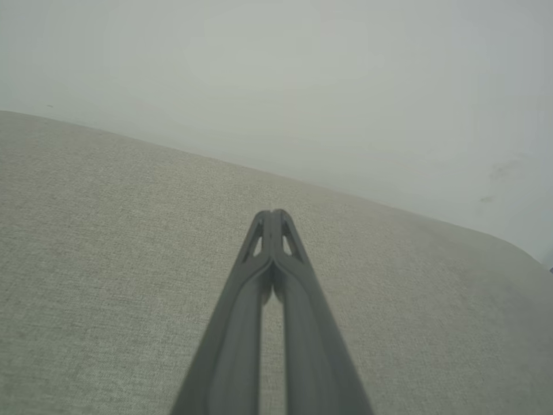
Q: From this vantage point, how far off is the surface at column 457, row 124, in cm? Answer in JSON.
A: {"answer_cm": 65.8}
Q: Depth to the surface at column 436, row 372, please. [cm] Answer in JSON.
A: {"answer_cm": 24.3}
Q: How far is the surface at column 459, row 206 from where the picture was taken, in cm? Answer in JSON.
A: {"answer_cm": 79.2}
Q: Tell me the distance from the viewpoint to the surface at column 270, row 14. [cm] Answer in JSON.
A: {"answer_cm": 51.0}
Q: Verify: the surface at column 150, row 279 has smaller depth from the camera than the surface at column 171, row 64. Answer in JSON.
A: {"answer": true}
